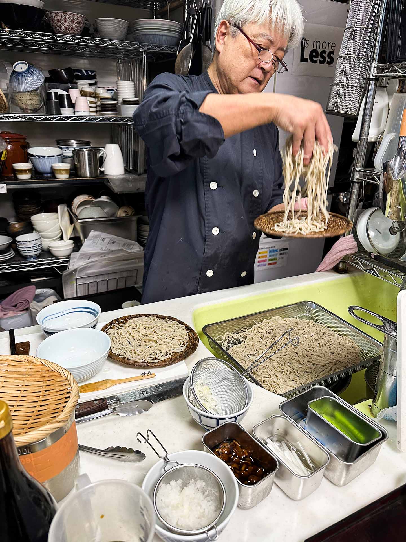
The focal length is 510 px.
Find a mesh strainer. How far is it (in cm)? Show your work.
Pixel: (228, 381)
Endpoints: (191, 402), (298, 338)
Size in the image = sqrt((298 - 191)^2 + (402 - 338)^2) = 125 px
True size ≈ 25.0 cm
Depth = focal length * true size / size in the image = 510 * 25.0 / 125 = 102.0 cm
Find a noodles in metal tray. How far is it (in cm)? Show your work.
Pixel: (293, 358)
Endpoints: (216, 340), (359, 355)
Size in the image = sqrt((359 - 216)^2 + (355 - 340)^2) = 144 px
True size ≈ 36.8 cm
Depth = focal length * true size / size in the image = 510 * 36.8 / 144 = 130.3 cm
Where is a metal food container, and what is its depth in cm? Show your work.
Pixel: (335, 464)
Endpoints: (297, 395), (364, 470)
Size in the image = sqrt((364 - 297)^2 + (470 - 395)^2) = 101 px
True size ≈ 17.0 cm
Depth = focal length * true size / size in the image = 510 * 17.0 / 101 = 85.8 cm
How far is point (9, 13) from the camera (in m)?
1.93
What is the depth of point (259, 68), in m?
1.32
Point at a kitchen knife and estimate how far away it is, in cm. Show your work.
Pixel: (128, 401)
Endpoints: (74, 415), (182, 387)
Size in the image = sqrt((182 - 74)^2 + (415 - 387)^2) = 112 px
True size ≈ 21.4 cm
Depth = focal length * true size / size in the image = 510 * 21.4 / 112 = 97.4 cm
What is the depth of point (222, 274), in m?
1.61
